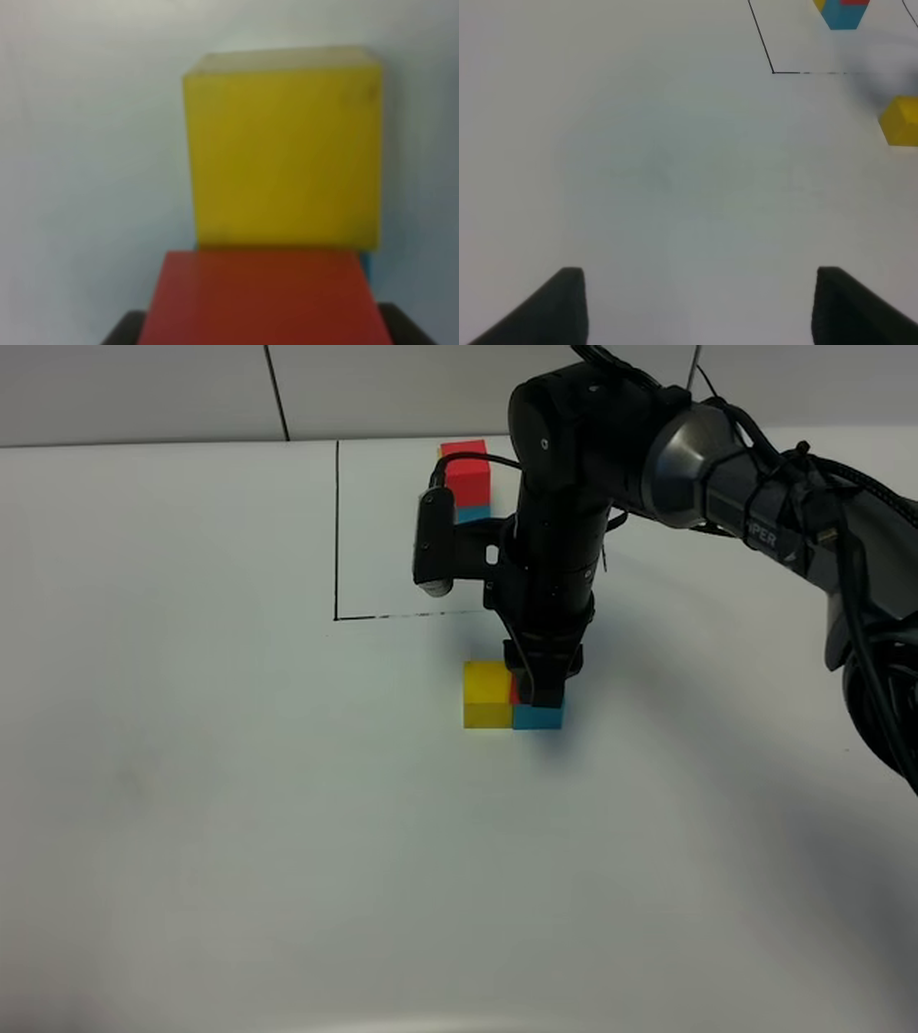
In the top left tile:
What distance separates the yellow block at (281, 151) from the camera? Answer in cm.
13.0
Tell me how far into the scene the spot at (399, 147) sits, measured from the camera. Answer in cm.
16.7
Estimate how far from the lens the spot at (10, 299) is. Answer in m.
0.185
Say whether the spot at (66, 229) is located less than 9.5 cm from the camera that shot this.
nope
